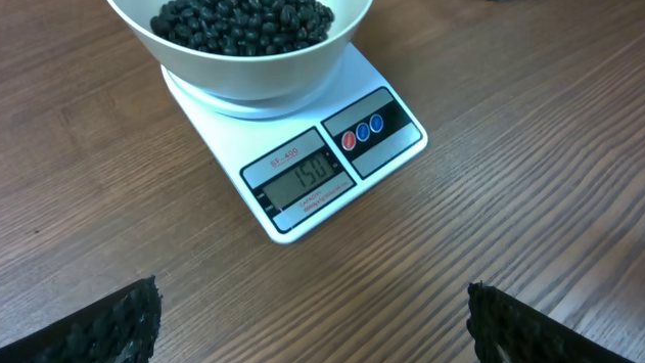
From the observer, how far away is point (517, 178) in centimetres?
28.8

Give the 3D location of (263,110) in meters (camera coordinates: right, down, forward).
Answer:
(-0.042, -0.050, 0.238)

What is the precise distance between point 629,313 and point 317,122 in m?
0.28

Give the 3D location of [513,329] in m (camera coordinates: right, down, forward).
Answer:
(0.045, 0.035, 0.078)

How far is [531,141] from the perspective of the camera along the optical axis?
0.30 meters

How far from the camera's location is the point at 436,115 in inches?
11.88

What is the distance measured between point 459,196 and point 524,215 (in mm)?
58

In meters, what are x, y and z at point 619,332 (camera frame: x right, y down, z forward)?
(0.227, 0.115, 0.250)

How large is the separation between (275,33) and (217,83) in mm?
70

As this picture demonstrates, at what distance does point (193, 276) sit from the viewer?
0.23 meters

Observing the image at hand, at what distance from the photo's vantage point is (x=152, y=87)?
0.905 ft

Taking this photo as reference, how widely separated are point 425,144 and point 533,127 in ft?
0.41

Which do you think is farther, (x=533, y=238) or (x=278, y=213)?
(x=533, y=238)

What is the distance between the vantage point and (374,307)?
0.769ft

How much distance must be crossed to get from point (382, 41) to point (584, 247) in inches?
10.03

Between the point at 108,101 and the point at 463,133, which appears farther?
the point at 463,133

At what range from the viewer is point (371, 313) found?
233 mm

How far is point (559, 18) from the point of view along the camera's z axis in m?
0.37

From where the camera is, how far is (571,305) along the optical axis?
0.25 m

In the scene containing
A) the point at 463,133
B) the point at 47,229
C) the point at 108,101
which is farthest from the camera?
the point at 463,133

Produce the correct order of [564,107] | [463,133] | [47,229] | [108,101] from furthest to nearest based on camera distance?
[564,107], [463,133], [108,101], [47,229]
